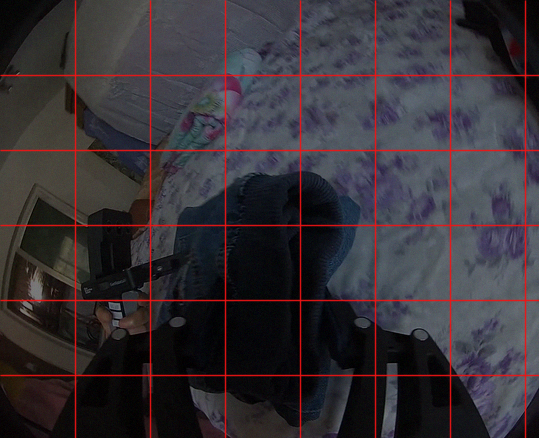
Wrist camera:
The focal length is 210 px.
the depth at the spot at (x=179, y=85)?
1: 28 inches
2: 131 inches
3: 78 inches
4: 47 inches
1
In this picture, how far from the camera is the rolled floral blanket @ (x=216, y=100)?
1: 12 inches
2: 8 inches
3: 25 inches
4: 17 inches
4
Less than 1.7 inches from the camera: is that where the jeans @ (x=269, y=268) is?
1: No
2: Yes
1
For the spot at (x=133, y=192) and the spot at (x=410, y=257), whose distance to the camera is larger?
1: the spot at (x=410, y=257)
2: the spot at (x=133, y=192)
2
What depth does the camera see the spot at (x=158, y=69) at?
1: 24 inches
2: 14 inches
1
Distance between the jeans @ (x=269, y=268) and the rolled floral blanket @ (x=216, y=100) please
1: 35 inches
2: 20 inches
2
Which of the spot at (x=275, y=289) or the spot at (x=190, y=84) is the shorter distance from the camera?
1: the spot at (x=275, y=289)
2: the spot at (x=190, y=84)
1
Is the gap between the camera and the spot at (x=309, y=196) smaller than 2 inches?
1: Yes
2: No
2
